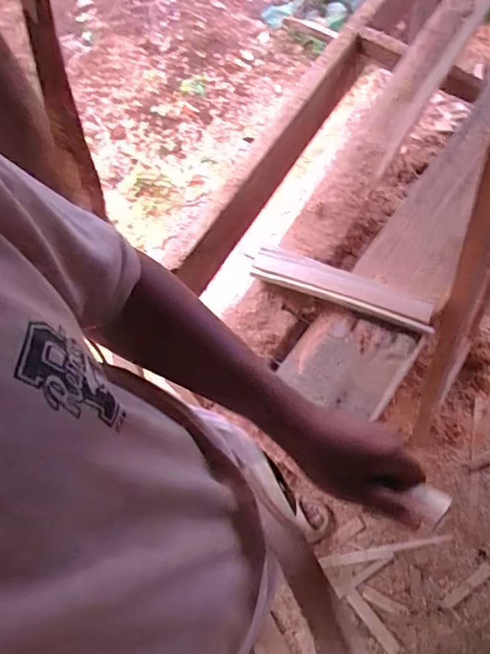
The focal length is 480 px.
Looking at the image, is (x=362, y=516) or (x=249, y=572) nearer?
(x=249, y=572)

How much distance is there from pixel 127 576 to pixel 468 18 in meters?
1.137

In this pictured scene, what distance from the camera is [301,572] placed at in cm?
43.7

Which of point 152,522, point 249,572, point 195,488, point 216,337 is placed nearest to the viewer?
point 152,522

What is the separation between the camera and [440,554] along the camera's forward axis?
108.8 centimetres

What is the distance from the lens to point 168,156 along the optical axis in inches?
107.40

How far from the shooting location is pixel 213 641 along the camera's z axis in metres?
0.340

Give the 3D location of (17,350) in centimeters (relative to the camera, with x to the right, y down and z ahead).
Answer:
(-10.1, 1.4, 24.9)

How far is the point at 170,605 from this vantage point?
302 millimetres

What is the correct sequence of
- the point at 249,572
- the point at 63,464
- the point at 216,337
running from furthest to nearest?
the point at 216,337, the point at 249,572, the point at 63,464

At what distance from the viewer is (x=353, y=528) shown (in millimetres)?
1182

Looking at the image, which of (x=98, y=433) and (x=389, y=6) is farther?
(x=389, y=6)

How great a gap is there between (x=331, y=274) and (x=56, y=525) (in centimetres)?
58.9

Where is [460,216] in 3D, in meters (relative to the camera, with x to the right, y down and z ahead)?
(0.364, -0.177, 0.755)

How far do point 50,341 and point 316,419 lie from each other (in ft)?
0.794

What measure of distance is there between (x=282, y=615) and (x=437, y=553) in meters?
0.437

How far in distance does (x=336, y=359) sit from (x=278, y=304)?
142 millimetres

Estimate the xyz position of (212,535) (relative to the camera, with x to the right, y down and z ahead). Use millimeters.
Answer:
(-20, 162, 363)

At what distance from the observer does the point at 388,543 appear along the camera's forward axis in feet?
3.754

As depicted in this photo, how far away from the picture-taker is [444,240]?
2.402 feet

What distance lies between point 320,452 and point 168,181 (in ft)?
7.996

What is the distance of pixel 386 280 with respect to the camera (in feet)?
2.413

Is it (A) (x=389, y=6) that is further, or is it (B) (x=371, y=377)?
(A) (x=389, y=6)
